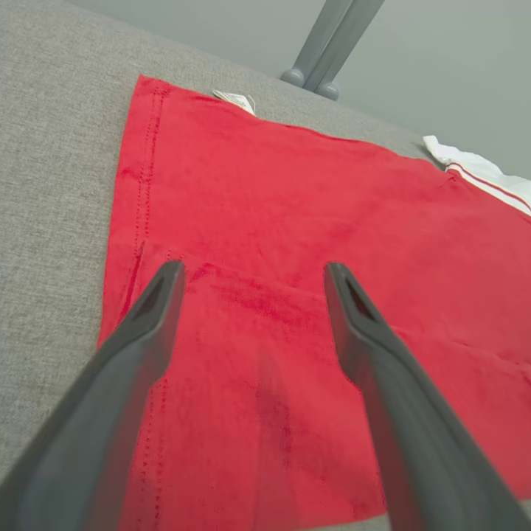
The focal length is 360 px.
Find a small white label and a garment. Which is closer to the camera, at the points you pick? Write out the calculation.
Small white label: at (228, 96), depth ≈ 25.7 cm
Garment: at (254, 198), depth ≈ 21.0 cm
Comparison: 21.0 < 25.7
Closer to the camera: garment
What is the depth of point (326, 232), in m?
0.216
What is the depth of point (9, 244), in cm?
14.8
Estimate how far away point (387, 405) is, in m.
0.069
